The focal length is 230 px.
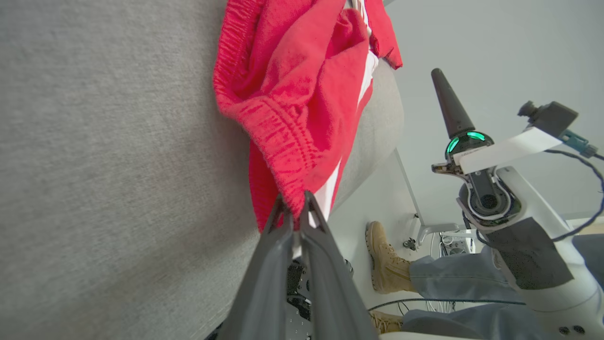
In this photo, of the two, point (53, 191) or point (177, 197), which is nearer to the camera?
point (53, 191)

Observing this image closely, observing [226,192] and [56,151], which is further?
[226,192]

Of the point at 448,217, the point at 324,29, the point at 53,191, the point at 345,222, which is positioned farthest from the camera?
the point at 448,217

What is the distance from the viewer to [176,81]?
128 mm

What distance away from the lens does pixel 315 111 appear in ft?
0.44

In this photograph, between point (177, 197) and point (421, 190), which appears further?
point (421, 190)

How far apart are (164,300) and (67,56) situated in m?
0.12

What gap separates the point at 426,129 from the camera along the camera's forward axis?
3.805ft

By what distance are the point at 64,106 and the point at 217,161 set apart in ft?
0.24

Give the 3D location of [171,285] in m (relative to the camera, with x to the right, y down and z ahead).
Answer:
(-0.066, 0.054, 0.116)

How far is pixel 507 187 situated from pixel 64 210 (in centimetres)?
34.4

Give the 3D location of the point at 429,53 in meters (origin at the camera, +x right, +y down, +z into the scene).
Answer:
(0.593, -0.591, 1.047)

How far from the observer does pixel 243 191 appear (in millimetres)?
158

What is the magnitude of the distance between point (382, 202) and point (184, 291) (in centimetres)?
113.0

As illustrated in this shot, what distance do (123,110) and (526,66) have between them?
4.340 ft

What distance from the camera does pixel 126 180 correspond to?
105mm

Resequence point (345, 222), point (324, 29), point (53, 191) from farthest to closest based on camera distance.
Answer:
point (345, 222), point (324, 29), point (53, 191)

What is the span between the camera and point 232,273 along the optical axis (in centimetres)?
14.5

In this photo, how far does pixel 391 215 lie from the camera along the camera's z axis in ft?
3.95

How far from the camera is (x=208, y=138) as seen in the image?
0.462 ft

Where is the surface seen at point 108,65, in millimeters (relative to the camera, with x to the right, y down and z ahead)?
(-90, -54, 104)

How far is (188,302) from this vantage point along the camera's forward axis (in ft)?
0.40

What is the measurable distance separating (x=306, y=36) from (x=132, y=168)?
0.12m
